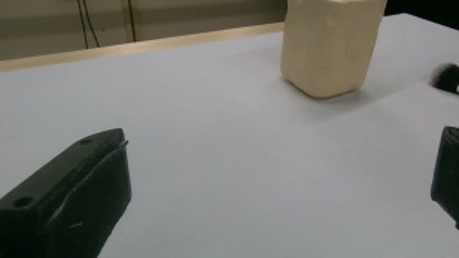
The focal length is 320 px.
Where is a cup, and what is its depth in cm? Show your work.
Position in the image: (333, 36)
Endpoints: (284, 26), (373, 49)
Apparent size = √((373 - 284)² + (49 - 26)²) = 92 px
True size ≈ 9.8 cm
Distance from the camera = focal length × true size / apparent size = 320 × 9.8 / 92 = 34.1 cm
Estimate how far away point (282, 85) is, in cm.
38.3
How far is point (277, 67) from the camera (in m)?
0.42
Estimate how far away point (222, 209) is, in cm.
22.4
